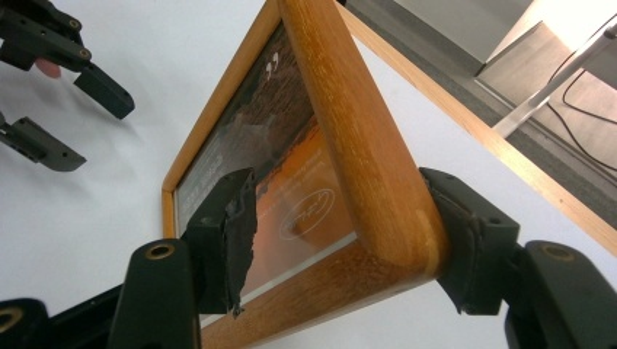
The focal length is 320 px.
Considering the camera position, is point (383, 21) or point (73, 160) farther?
point (383, 21)

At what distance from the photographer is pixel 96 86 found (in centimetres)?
23.4

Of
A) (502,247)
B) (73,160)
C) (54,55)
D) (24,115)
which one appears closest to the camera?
(502,247)

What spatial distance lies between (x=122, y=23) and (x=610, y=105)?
2369 millimetres

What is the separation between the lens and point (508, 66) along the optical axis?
1737 mm

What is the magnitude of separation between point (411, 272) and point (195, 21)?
0.373 meters

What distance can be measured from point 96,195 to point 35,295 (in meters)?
0.071

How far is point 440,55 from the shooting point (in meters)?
1.665

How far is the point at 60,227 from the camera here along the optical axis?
211 mm

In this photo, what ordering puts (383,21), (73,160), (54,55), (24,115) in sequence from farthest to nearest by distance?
(383,21) → (24,115) → (54,55) → (73,160)

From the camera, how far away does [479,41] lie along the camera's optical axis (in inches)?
59.67

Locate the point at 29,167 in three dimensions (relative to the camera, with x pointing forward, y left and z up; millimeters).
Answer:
(229, 203, 5)

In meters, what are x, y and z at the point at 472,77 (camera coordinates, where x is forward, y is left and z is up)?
(1.631, -0.857, 0.508)

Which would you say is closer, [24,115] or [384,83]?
[24,115]

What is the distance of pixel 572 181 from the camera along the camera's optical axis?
139.0 cm

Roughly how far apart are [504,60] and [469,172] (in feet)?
6.037

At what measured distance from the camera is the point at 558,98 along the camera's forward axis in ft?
5.561

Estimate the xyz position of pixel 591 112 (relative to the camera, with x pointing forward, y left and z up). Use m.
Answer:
(1.679, -1.523, 0.336)

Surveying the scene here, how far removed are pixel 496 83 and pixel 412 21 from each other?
0.547m

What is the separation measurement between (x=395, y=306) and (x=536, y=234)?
16.6cm

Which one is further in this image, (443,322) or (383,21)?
(383,21)

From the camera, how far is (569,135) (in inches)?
61.16

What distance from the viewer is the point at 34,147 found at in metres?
0.188
